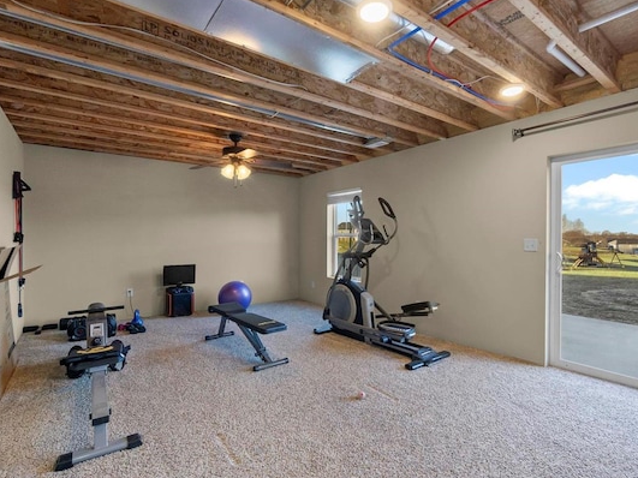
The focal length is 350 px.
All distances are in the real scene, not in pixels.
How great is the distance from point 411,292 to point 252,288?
10.2 ft

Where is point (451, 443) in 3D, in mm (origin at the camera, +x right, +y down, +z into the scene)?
(818, 1262, 2111)

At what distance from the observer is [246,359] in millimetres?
3640

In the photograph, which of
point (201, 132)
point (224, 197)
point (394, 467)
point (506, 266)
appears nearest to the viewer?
point (394, 467)

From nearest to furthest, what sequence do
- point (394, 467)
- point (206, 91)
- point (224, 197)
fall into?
point (394, 467) → point (206, 91) → point (224, 197)

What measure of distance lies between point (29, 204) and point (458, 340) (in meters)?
5.77

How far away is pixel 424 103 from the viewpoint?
3.27 meters

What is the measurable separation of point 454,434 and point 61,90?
4.04 metres

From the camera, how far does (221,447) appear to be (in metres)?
2.16

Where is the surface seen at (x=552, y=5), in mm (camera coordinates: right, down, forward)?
(1355, -1356, 1950)

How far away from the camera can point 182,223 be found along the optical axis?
5894mm

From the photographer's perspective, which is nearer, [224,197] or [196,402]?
[196,402]

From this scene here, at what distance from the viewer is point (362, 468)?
75.4 inches

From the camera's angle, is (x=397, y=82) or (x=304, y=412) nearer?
(x=304, y=412)

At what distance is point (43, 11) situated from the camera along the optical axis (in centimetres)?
206

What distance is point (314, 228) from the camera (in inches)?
261

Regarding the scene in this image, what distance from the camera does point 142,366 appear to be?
3484mm

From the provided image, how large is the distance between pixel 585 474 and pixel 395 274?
3.17 m

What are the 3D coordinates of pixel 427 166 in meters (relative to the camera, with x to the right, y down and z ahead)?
(1.40, -0.93, 4.43)

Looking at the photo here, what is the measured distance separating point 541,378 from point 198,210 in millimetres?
5288

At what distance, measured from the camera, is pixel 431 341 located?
4.16m

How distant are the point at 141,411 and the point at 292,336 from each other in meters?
2.04
